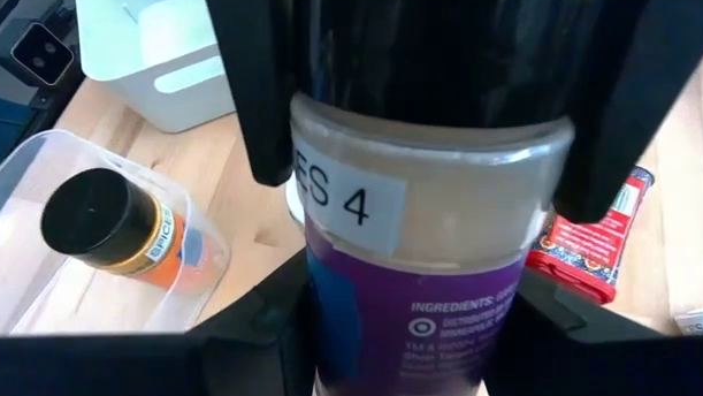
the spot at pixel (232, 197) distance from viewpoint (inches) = 11.8
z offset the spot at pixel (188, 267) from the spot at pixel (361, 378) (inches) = 5.7
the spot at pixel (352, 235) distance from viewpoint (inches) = 2.3
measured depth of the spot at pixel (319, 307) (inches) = 2.9
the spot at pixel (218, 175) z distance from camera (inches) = 12.2
